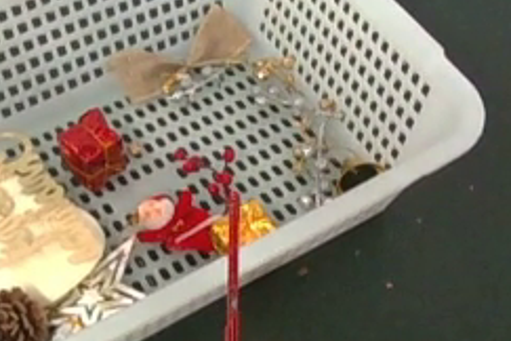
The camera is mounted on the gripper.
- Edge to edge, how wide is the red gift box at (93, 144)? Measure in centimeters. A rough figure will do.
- 4 cm.
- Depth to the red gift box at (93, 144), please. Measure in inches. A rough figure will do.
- 21 in.
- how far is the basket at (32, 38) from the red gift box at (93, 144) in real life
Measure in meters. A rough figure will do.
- 0.09 m.
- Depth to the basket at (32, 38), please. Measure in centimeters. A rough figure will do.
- 56 cm.
